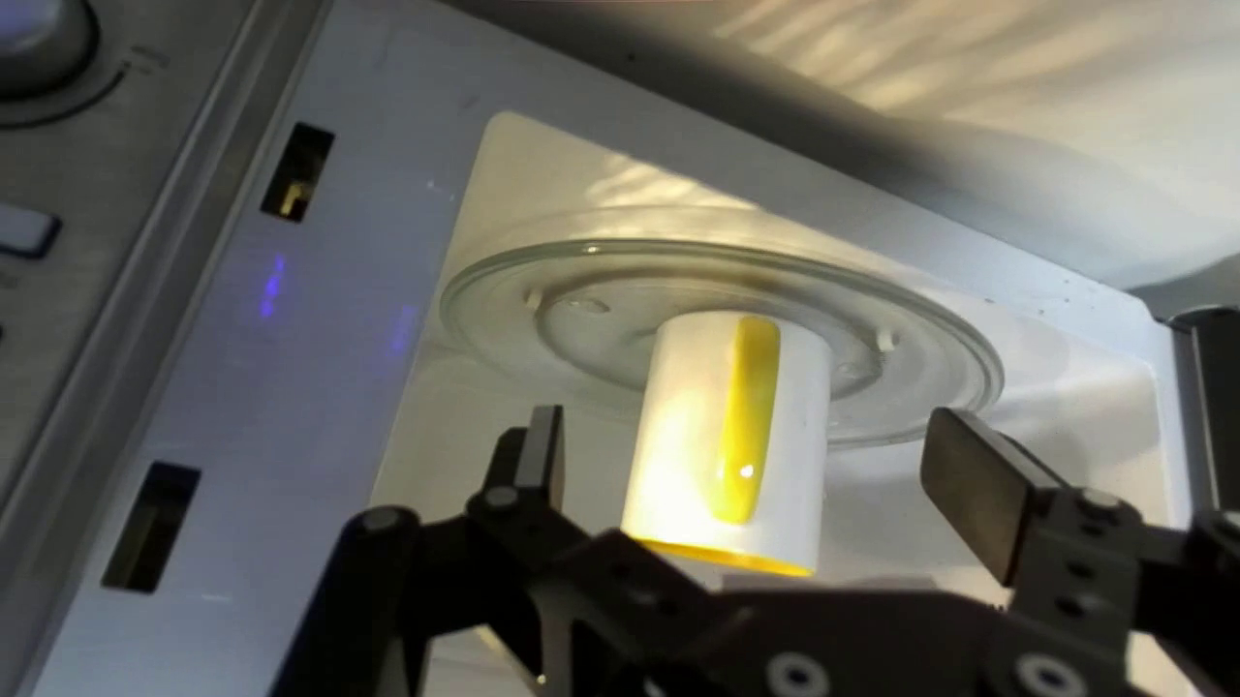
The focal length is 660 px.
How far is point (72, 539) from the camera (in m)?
0.127
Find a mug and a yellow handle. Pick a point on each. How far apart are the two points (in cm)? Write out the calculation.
Mug: at (689, 436), depth ≈ 26.6 cm
Yellow handle: at (752, 415), depth ≈ 26.3 cm
Offset in the image plane ≈ 2.6 cm
Depth offset = 26.6 - 26.3 = 0.3 cm
Distance = √(offset in the image plane² + depth offset²) = √(2.6² + 0.3²) = 2.6 cm
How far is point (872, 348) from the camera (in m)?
0.293
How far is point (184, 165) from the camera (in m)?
0.135
